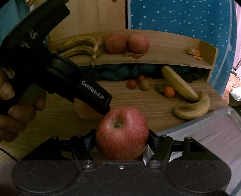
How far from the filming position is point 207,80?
0.322 m

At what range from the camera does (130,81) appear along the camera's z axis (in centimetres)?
29.3

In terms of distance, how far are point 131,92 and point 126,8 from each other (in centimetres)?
28.8

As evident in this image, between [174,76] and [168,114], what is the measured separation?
0.096 metres

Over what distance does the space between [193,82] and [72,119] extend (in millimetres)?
381

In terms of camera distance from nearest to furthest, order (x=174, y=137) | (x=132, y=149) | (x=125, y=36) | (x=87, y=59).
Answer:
1. (x=132, y=149)
2. (x=174, y=137)
3. (x=87, y=59)
4. (x=125, y=36)

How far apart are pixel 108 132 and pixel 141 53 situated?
28.2 centimetres

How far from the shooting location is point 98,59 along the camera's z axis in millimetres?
291

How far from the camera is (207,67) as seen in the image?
0.940 feet

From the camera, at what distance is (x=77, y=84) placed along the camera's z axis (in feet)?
0.332

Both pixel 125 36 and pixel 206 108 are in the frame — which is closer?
pixel 206 108

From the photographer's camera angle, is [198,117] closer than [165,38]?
Yes

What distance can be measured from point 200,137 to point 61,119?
0.980 feet

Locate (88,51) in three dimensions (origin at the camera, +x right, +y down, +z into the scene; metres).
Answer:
(-0.099, -0.156, 0.300)

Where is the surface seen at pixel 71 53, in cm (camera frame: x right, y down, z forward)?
(-16.1, -16.3, 31.5)

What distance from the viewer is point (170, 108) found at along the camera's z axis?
0.243m

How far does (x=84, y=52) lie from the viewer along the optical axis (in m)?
0.315

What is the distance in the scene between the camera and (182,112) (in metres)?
0.206

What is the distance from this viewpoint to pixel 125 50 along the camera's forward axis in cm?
31.5

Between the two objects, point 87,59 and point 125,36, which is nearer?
point 87,59

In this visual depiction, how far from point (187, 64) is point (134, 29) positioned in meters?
0.212

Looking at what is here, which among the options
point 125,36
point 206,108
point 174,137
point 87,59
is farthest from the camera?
point 125,36

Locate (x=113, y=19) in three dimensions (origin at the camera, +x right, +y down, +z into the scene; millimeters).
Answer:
(-27, -279, 297)
